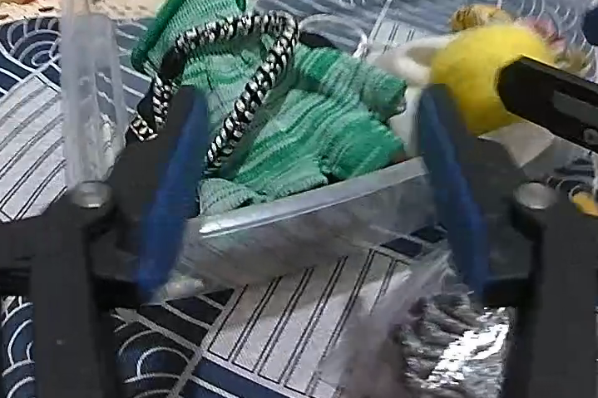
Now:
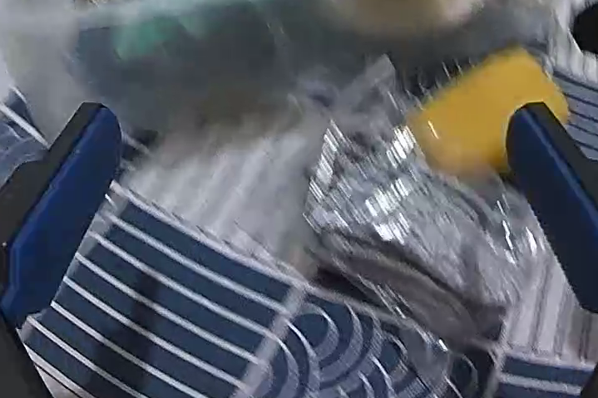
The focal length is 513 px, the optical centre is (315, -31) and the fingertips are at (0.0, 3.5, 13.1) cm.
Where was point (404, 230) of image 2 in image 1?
[492, 389]
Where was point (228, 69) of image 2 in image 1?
[308, 236]
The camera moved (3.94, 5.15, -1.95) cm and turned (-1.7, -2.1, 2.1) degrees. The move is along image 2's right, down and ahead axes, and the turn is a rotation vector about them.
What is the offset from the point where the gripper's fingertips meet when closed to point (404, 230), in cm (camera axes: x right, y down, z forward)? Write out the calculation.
Same point in image 1: (492, 389)
Lens distortion: too large to triangulate
Depth by eye: about 13.7 cm
Right of the camera: about 2.7 cm
Down from the camera: about 7.8 cm
From the fingertips = (right, down, depth) - fingertips = (2.7, 7.8, 13.7) - (0.0, 3.5, 13.1) = (2.7, 4.3, 0.6) cm
Between the fingers? no
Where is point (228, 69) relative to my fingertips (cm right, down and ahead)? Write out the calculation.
Same point in image 1: (308, 236)
Lens distortion: too large to triangulate
Depth by eye: about 18.0 cm
Right of the camera = (x - centre x) * depth / focal length = (228 - 315) * 18.0 / 513 = -3.1 cm
Down from the camera = (y - centre y) * depth / focal length = (69 - (-31)) * 18.0 / 513 = 3.5 cm
From the fingertips = (right, down, depth) - fingertips = (-3.1, 3.5, 18.0) - (0.0, 3.5, 13.1) = (-3.1, 0.0, 4.9) cm
Between the fingers? no
